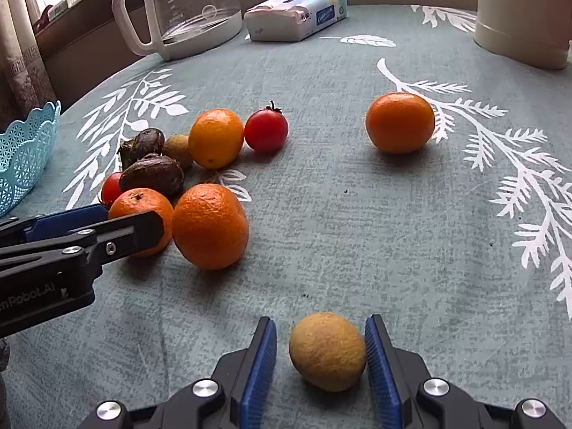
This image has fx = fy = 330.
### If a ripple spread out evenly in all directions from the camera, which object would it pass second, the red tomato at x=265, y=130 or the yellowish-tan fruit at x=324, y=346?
the red tomato

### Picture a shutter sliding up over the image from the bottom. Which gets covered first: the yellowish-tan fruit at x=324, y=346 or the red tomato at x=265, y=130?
the yellowish-tan fruit

